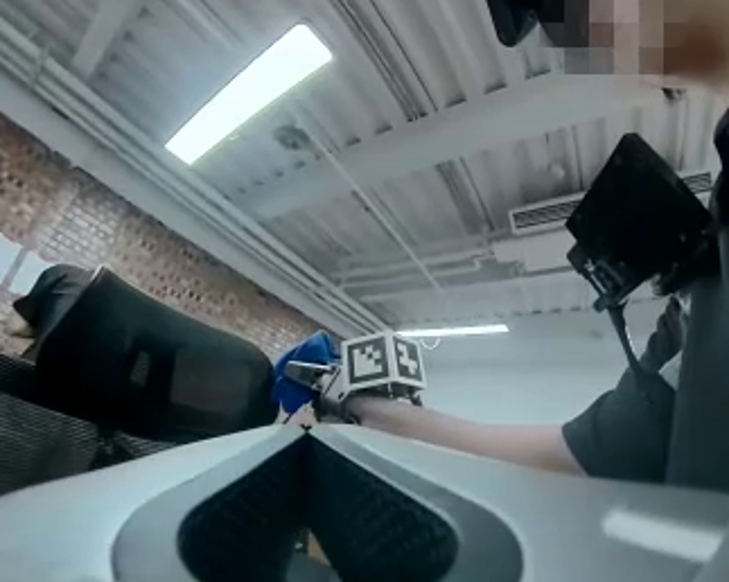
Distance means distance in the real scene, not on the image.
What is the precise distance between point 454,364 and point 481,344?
0.437 m

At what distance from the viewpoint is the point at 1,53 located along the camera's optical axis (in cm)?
106.6

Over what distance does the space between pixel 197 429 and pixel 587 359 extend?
4408 millimetres

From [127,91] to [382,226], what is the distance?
7.754ft

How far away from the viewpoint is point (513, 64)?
155.2cm

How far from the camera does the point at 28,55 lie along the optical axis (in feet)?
3.722

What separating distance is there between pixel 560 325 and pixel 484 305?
3.213ft

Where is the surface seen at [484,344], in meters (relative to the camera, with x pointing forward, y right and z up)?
(4.462, 1.549, -0.693)

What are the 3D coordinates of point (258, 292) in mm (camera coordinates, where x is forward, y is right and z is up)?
(3221, -1026, -24)

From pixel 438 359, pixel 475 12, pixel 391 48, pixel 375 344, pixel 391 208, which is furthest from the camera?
pixel 438 359

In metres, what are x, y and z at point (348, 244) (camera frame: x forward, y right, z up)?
(3.345, -0.148, 0.453)

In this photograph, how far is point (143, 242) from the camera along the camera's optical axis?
2.231 metres

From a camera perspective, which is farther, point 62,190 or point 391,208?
point 391,208

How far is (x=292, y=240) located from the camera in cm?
339.1

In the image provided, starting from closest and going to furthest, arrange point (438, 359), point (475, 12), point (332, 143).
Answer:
point (475, 12) → point (332, 143) → point (438, 359)

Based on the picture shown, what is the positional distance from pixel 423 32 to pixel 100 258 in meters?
2.493

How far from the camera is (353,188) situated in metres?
2.199

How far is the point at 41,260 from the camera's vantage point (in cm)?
158.3

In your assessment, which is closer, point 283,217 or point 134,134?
point 134,134

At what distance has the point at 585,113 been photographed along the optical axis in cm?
154.3

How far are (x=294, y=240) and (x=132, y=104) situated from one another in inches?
77.54

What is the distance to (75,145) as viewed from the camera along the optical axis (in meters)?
1.739

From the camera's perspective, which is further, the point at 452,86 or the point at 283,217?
the point at 283,217
